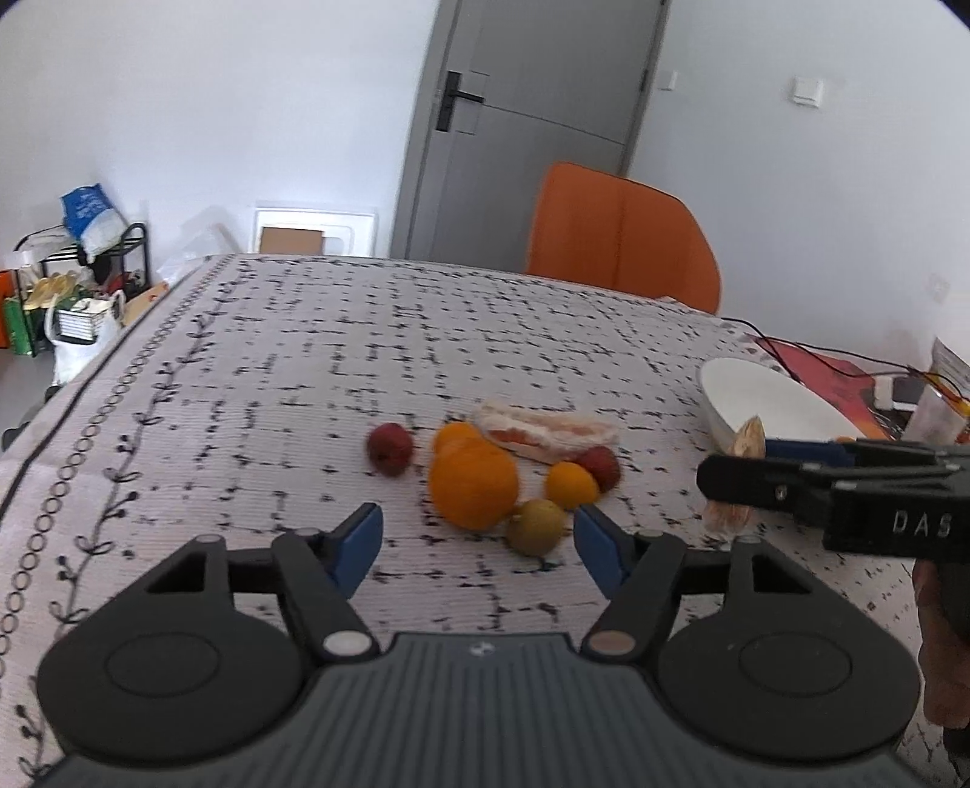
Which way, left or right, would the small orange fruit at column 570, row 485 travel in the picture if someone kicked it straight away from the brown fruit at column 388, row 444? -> right
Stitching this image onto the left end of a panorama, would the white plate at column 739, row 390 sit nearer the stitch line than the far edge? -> yes
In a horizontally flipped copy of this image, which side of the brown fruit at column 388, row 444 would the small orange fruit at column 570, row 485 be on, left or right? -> left
